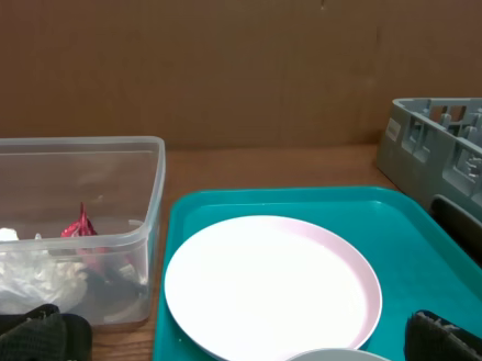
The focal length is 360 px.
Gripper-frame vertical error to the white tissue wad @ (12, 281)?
down 3.4 inches
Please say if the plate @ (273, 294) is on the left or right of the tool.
right
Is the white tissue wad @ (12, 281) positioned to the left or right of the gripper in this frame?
left
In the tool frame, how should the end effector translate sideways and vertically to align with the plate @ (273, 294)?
right 1.3 inches / down 5.6 inches
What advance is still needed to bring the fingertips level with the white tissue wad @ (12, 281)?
about 4.8 inches
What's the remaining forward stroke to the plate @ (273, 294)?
about 6.9 inches
